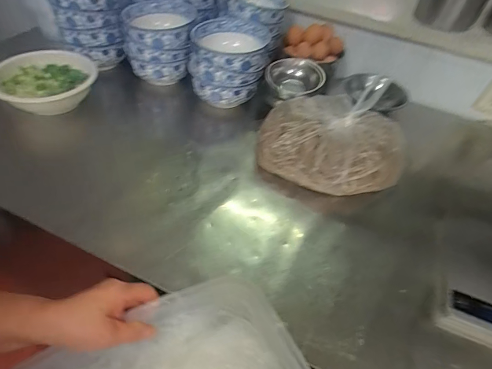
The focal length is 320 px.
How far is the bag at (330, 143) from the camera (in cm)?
64.1
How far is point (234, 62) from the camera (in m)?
0.683
